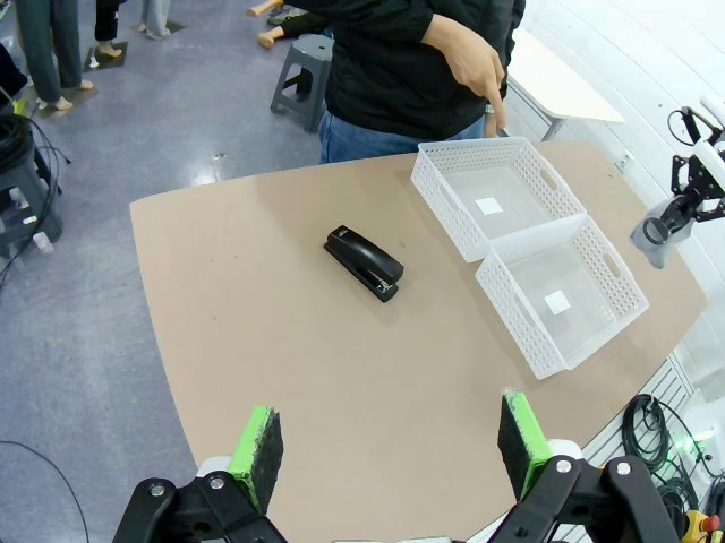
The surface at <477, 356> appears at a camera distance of 0.557m.
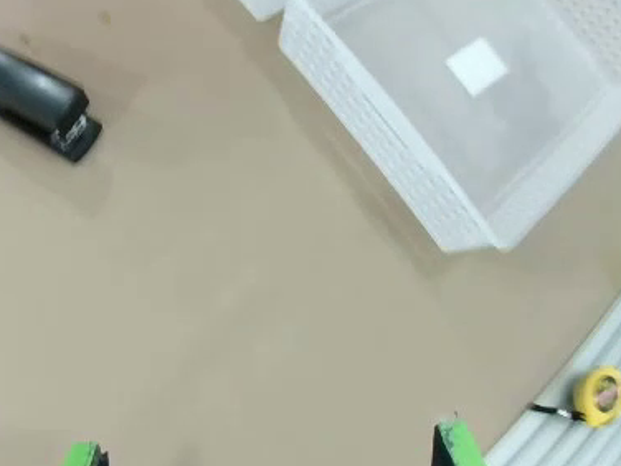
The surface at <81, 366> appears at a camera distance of 0.334m.
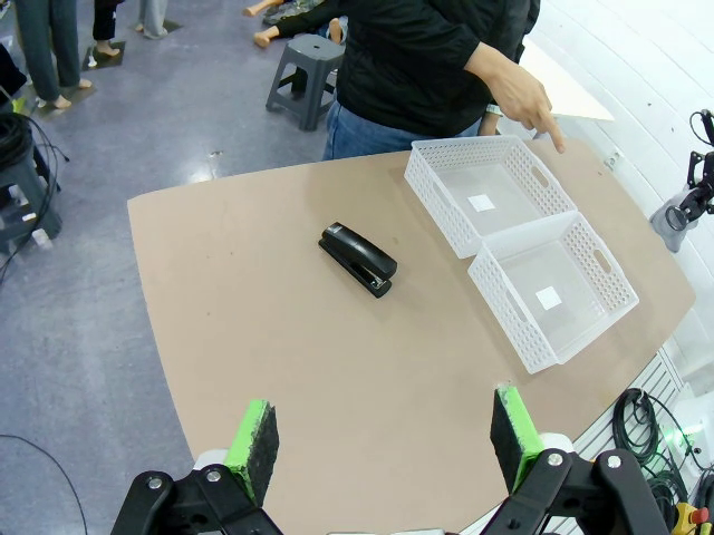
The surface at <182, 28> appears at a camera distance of 2.365m.
